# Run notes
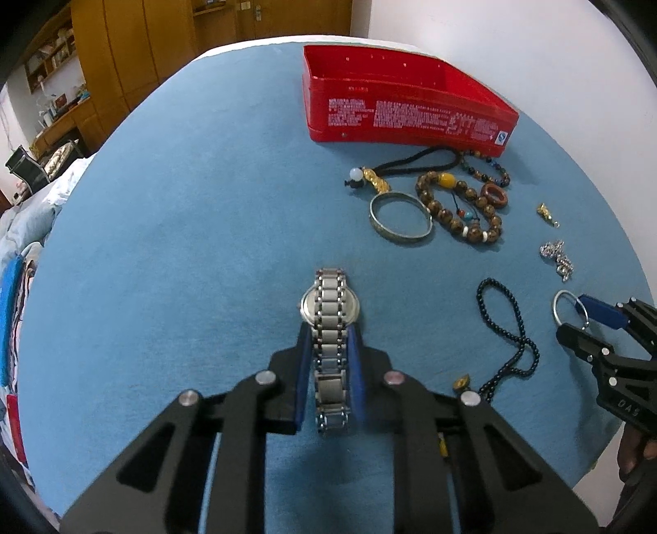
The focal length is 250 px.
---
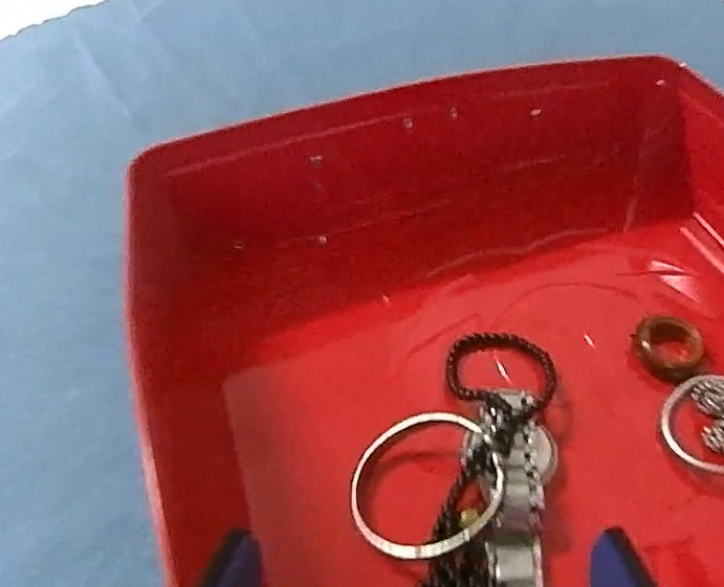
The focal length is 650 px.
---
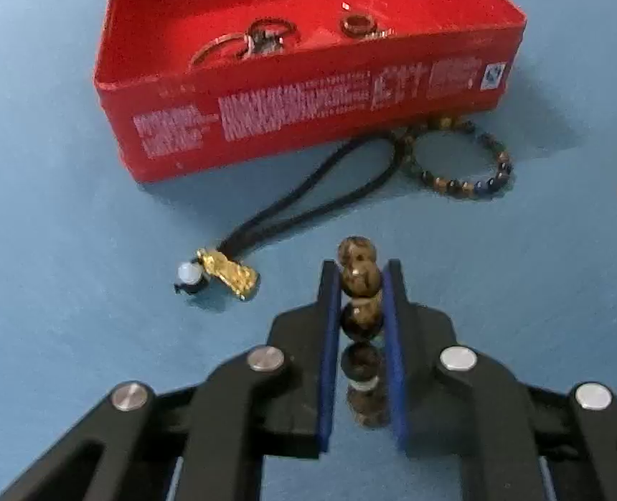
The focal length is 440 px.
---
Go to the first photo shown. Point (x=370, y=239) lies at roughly 165 millimeters from the camera.
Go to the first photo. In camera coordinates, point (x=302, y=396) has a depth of 74 millimeters.
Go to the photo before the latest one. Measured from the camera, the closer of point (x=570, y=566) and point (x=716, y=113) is point (x=570, y=566).
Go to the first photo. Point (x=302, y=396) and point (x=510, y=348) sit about 136 millimeters from each other.
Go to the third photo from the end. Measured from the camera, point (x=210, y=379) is 115 millimeters away.
